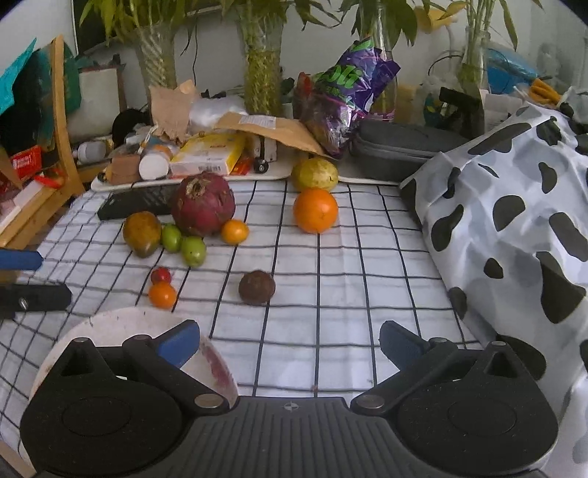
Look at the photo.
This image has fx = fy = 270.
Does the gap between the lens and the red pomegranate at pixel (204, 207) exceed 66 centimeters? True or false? False.
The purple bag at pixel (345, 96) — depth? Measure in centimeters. Around 37.7 centimeters.
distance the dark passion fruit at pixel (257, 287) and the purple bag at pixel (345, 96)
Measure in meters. Around 0.331 meters.
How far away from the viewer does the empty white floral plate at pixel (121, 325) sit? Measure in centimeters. Around 20.9 centimeters.
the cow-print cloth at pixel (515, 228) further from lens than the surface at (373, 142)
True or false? False.
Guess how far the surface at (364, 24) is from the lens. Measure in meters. Around 0.374 meters.
